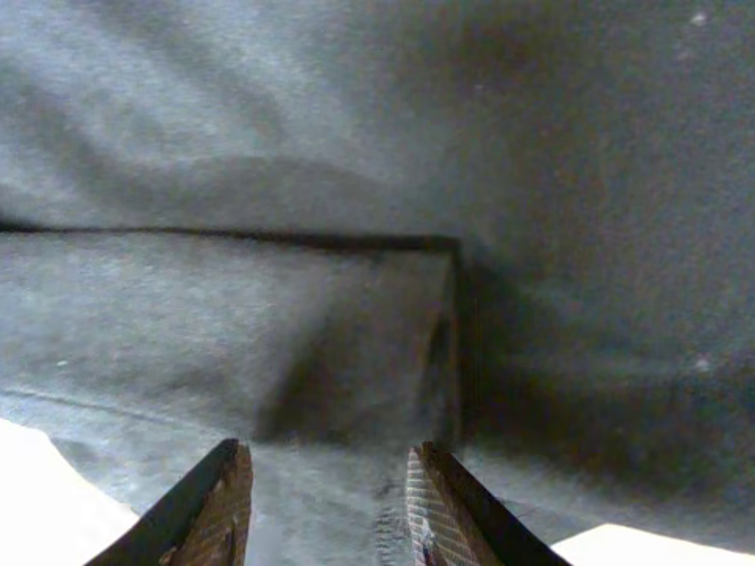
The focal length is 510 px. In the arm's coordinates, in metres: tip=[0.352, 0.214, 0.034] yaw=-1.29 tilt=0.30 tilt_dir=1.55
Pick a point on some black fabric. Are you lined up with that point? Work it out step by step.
Black fabric: pixel (589, 139)
Spot straight below the gripper: (358, 395)
Error right in the image: about 0.043 m
Error up in the image: about 0.057 m
Image right, in the arm's axes = (cos(yaw), sin(yaw)) = (cos(-1.29), sin(-1.29)) = (0.277, -0.961)
Image up, in the arm's axes = (-sin(yaw), cos(yaw)) = (0.961, 0.277)
Move = error right * image right + error up * image up = 0.043 * (0.277, -0.961) + 0.057 * (0.961, 0.277) = (0.067, -0.026) m
Goal = tip + move = (0.352, 0.214) + (0.067, -0.026) = (0.419, 0.188) m
Distance to move = sqrt(0.067^2 + (-0.026)^2) = 0.072 m
Lined up (within 0.02 m)? 0.072 >= 0.02, so no
